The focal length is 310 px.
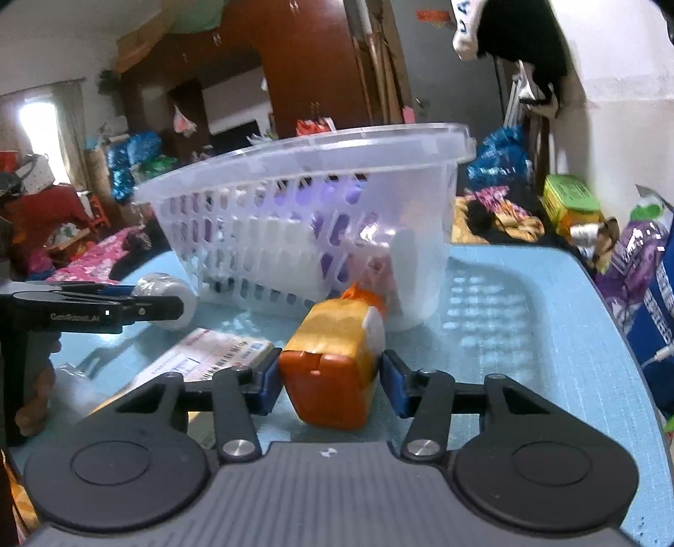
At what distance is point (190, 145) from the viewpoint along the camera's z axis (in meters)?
2.831

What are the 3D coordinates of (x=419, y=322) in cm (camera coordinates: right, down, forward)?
(6.1, 2.9, 21.6)

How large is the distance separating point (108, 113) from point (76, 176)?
91.5 centimetres

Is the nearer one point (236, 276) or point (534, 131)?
point (236, 276)

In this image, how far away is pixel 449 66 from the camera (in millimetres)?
1961

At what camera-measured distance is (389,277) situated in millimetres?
190

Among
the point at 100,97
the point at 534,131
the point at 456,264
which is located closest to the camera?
the point at 456,264

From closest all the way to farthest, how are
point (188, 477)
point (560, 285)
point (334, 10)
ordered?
1. point (188, 477)
2. point (560, 285)
3. point (334, 10)

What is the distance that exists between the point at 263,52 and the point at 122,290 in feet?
8.716

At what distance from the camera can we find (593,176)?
0.781 m

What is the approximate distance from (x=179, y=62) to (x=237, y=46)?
2.390ft

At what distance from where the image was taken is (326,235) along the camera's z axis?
0.194m

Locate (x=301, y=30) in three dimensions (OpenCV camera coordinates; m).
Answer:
(-0.252, -1.970, 1.883)

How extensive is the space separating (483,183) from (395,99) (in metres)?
1.476

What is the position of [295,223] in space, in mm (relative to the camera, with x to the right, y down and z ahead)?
(-25, -37, 201)

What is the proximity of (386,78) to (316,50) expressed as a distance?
63.4 centimetres

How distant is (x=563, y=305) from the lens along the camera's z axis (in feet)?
0.672

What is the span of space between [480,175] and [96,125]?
3999 mm

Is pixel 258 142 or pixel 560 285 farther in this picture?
pixel 258 142

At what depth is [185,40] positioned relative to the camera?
211.8 centimetres

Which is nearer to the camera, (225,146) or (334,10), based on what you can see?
(334,10)

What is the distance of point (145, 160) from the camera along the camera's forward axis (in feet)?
8.393

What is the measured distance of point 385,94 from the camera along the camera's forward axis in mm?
2255
